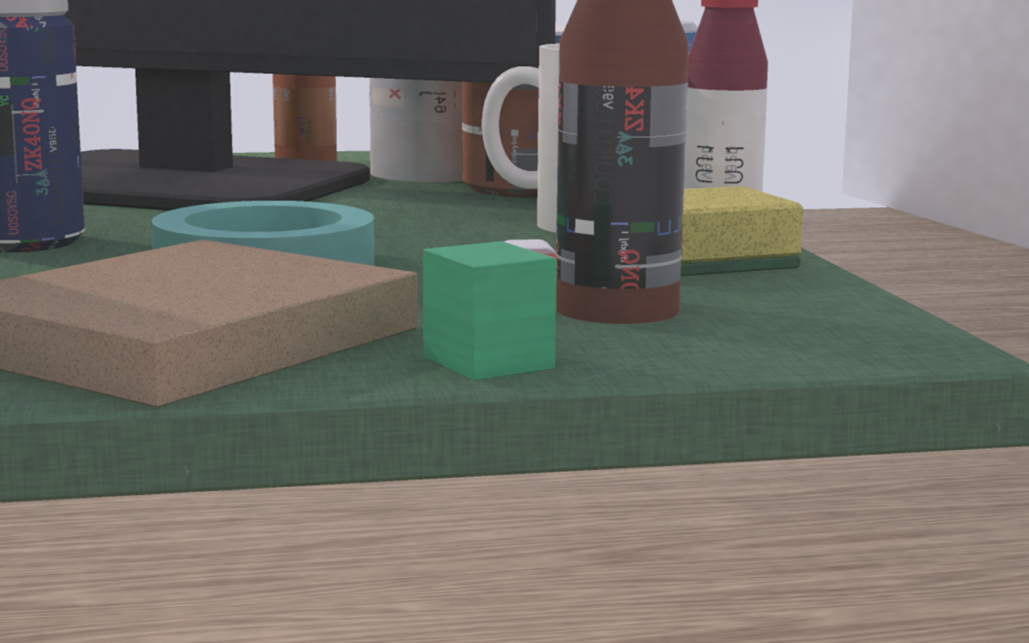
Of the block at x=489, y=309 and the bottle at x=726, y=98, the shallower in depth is the block.
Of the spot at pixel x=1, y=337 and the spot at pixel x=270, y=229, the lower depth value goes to the spot at pixel x=1, y=337.
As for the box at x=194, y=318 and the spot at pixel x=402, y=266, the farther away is the spot at pixel x=402, y=266.
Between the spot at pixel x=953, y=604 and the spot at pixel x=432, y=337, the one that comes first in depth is the spot at pixel x=432, y=337.
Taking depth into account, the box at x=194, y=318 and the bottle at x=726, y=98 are 36.5 centimeters apart.
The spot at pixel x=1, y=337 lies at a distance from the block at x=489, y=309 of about 18.0 centimeters.
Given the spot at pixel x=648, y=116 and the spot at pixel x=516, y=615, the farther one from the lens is the spot at pixel x=516, y=615.
